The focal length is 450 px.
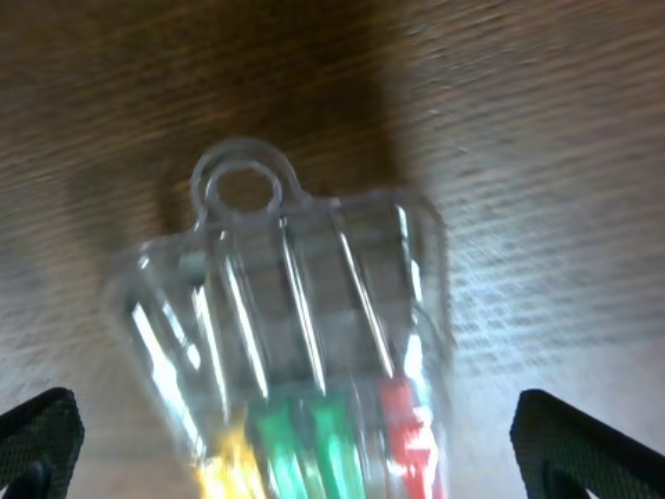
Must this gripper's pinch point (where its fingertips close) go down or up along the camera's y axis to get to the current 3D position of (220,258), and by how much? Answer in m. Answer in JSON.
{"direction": "up", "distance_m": 0.032}

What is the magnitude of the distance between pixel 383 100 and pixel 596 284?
0.078 metres

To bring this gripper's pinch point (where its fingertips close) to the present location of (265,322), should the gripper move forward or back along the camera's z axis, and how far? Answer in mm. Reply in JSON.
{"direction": "forward", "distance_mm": 26}

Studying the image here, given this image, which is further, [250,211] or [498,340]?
[498,340]

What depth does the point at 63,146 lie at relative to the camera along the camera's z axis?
0.305 ft

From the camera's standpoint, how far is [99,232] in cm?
10.3

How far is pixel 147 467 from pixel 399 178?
0.409 ft

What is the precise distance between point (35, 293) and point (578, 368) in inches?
6.10

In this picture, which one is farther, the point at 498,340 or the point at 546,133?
the point at 498,340

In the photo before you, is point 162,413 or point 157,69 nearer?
point 157,69

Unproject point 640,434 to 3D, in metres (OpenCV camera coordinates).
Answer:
(0.102, 0.062, 0.158)

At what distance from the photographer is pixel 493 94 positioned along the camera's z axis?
9.9 cm

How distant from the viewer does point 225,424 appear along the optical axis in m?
0.127

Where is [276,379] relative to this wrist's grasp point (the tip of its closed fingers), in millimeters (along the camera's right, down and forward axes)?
(-8, 3, 36)

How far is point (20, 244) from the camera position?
10.2 centimetres

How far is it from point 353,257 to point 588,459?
0.061 metres

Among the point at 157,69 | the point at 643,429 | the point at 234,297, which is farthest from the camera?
the point at 643,429

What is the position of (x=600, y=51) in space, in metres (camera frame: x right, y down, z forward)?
(0.055, -0.041, 0.097)

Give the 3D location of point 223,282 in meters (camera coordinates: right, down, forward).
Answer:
(-0.028, 0.008, 0.113)

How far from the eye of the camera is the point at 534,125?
10.3cm

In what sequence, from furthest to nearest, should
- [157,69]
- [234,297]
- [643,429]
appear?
[643,429], [234,297], [157,69]

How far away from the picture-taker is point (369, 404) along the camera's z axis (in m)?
0.130

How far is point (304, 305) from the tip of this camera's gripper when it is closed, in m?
0.032

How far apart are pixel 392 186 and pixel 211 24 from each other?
5.2cm

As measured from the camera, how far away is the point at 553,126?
10.3 cm

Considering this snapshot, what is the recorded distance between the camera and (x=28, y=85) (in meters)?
0.086

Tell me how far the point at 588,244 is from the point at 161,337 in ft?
0.375
